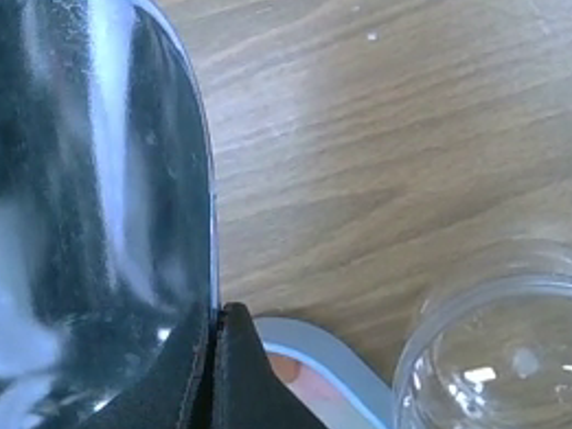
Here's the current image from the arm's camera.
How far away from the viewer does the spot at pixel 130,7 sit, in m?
0.13 meters
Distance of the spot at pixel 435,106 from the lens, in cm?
30 centimeters
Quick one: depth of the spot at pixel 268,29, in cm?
30 centimeters
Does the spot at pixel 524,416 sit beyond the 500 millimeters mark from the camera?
no
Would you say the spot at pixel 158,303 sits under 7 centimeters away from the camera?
no
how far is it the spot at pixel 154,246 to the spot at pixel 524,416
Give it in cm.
21 centimeters
